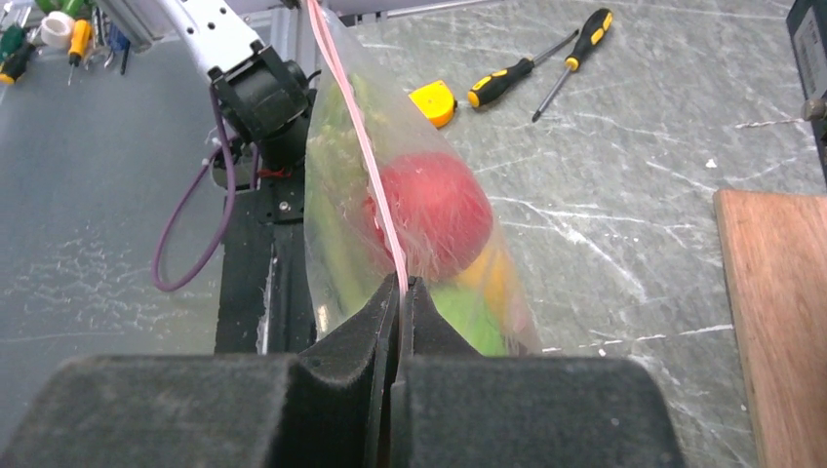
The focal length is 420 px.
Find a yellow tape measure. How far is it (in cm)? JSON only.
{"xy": [435, 99], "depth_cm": 52.8}
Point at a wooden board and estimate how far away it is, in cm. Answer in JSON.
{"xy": [770, 223], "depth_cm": 42.4}
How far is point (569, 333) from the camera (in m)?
0.408
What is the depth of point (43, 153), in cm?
57.6
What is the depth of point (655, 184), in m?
0.470
